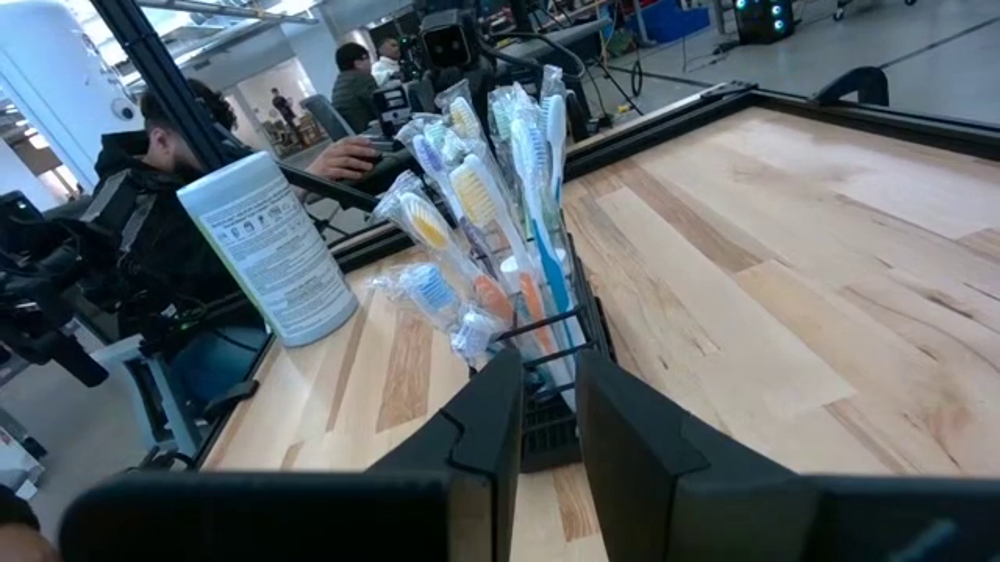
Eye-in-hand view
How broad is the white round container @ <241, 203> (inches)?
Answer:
4.0
